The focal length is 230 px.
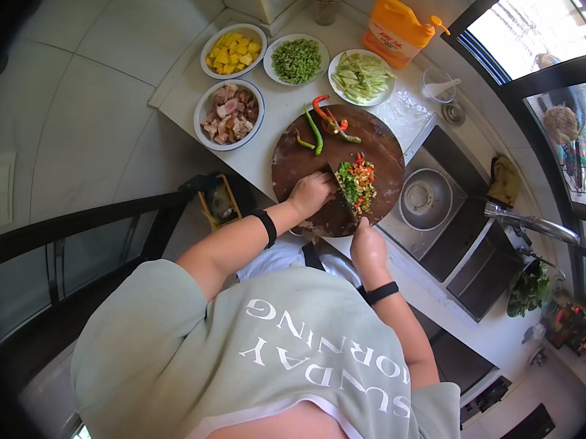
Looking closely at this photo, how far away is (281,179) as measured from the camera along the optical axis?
0.556 m

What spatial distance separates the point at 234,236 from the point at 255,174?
24.8cm

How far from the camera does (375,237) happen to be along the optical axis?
0.450m

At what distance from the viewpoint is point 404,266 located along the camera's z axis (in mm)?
607

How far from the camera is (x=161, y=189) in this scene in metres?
0.846

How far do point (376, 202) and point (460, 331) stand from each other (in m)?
0.670

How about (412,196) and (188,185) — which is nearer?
(412,196)

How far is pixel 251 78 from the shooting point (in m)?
0.537

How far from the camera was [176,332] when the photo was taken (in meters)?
0.180

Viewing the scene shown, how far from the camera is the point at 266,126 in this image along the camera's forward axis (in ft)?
1.883

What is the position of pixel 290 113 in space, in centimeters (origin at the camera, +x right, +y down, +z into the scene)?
(-1.1, -28.0, 55.0)

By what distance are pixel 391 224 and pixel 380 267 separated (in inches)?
16.63

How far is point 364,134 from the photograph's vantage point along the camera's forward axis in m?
0.511

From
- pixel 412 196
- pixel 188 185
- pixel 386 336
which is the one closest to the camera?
pixel 386 336

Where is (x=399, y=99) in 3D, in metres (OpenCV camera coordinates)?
(0.292, -0.335, 0.510)

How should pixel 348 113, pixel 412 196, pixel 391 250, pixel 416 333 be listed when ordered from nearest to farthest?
pixel 416 333, pixel 348 113, pixel 391 250, pixel 412 196

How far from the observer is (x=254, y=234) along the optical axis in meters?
0.417

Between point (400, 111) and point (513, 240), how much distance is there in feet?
2.148

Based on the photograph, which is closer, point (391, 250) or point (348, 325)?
point (348, 325)

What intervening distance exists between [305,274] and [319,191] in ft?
0.649

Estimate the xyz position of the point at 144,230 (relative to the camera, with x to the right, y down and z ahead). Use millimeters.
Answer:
(-1021, 80, 1304)

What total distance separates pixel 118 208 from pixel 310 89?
2.755 ft
